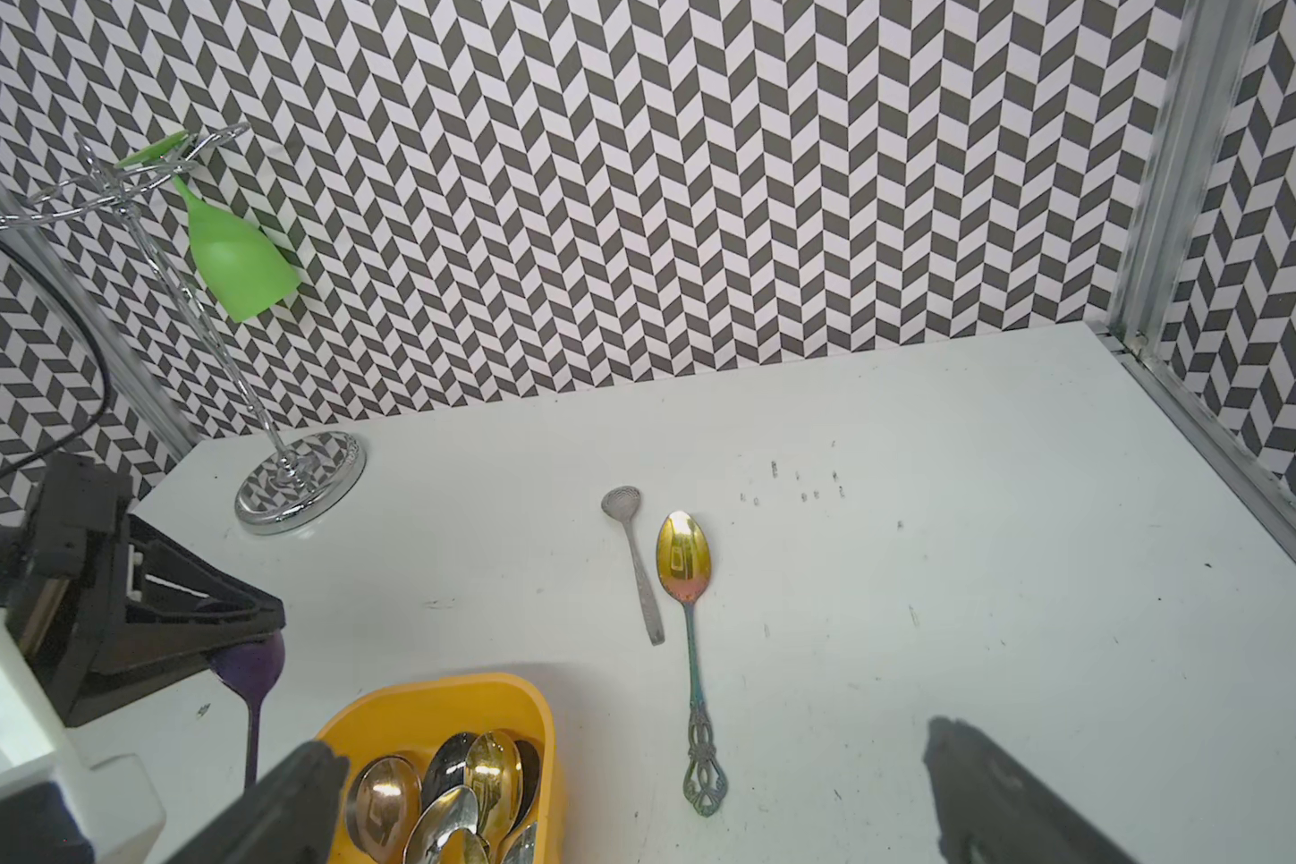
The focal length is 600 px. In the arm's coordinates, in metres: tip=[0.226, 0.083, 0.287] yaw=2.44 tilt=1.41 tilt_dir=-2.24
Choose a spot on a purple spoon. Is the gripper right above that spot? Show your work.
Purple spoon: at (249, 670)
Spot straight below the gripper: below the image
Gap right in the image ≈ -0.212 m
Gap up in the image ≈ 0.123 m
Image right, in the arm's axes = (cos(yaw), sin(yaw)) = (cos(2.44), sin(2.44)) = (-0.764, 0.645)
Image up, in the arm's axes = (-sin(yaw), cos(yaw)) = (-0.645, -0.764)
Move = gap right × image right + gap up × image up = -0.212 × (-0.764, 0.645) + 0.123 × (-0.645, -0.764) = (0.083, -0.231) m
New position = tip + move = (0.226, 0.083) + (0.083, -0.231) = (0.309, -0.148) m
Distance to move = √(0.083² + (-0.231)²) = 0.245 m
Lined up (within 0.02 m)? 0.245 ≥ 0.02, so no
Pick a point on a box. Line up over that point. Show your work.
Box: at (437, 691)
Spot straight below the gripper: below the image
Gap right in the image ≈ -0.158 m
Gap up in the image ≈ 0.161 m
Image right, in the arm's axes = (cos(yaw), sin(yaw)) = (cos(2.44), sin(2.44)) = (-0.764, 0.645)
Image up, in the arm's axes = (-sin(yaw), cos(yaw)) = (-0.645, -0.764)
Move = gap right × image right + gap up × image up = -0.158 × (-0.764, 0.645) + 0.161 × (-0.645, -0.764) = (0.017, -0.225) m
New position = tip + move = (0.226, 0.083) + (0.017, -0.225) = (0.243, -0.142) m
Distance to move = √(0.017² + (-0.225)²) = 0.226 m
Lined up before the move (within 0.02 m)? 0.226 ≥ 0.02, so no
